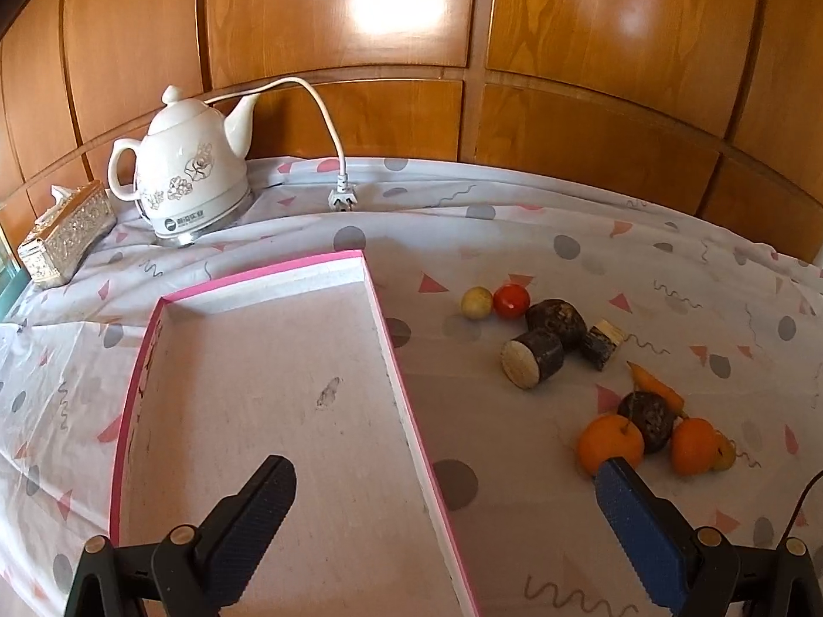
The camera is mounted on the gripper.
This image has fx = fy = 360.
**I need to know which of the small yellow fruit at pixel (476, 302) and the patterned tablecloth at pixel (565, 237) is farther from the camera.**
patterned tablecloth

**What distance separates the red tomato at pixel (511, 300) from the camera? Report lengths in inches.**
10.7

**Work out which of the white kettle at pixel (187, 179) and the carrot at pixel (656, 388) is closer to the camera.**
carrot

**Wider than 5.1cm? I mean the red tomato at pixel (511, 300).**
no

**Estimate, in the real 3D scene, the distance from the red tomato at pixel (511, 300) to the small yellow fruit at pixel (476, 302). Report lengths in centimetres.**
2.8

